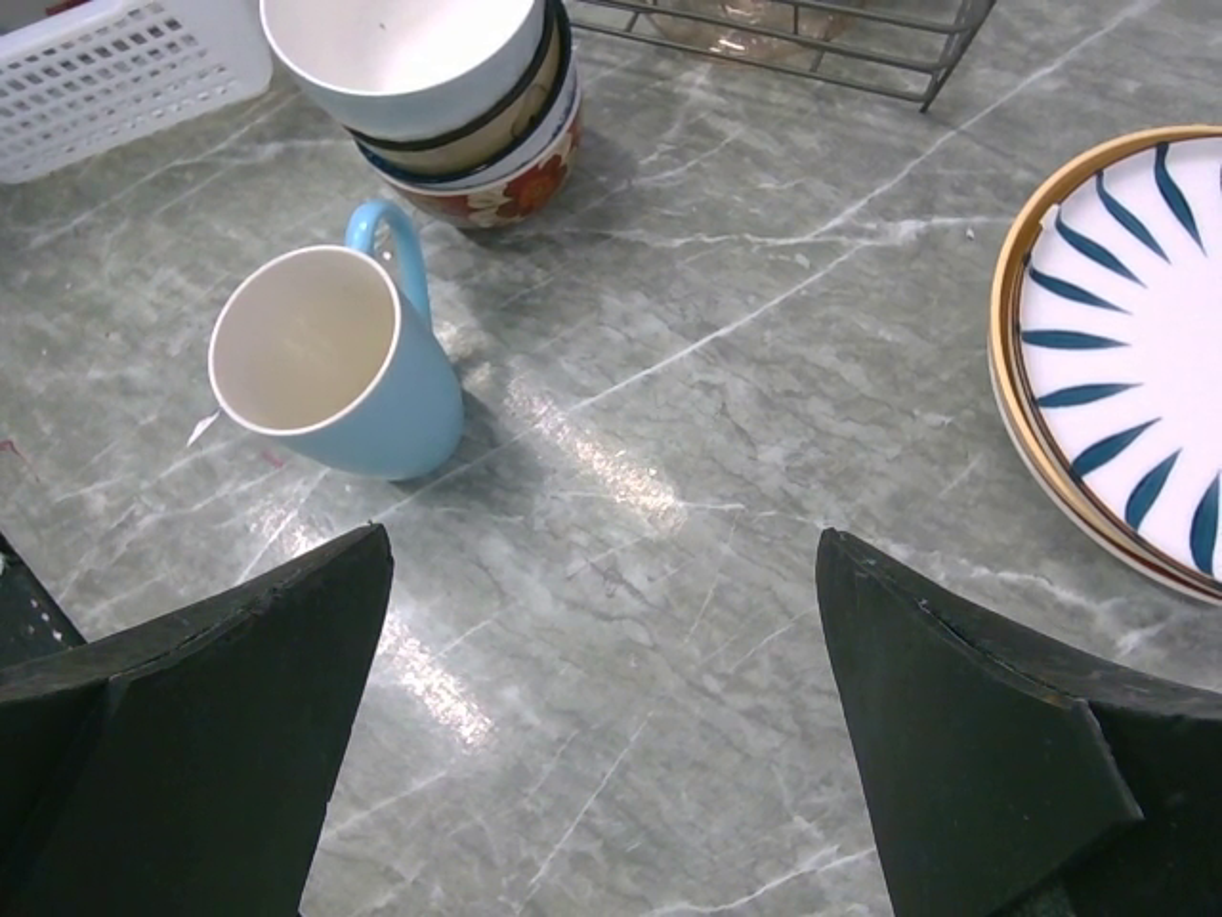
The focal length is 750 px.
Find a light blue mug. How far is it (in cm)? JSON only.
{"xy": [329, 363], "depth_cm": 35.0}
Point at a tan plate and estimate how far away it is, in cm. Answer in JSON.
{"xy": [1051, 467], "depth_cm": 28.2}
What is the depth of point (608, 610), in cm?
34.7
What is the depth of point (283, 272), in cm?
31.0
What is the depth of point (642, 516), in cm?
35.8
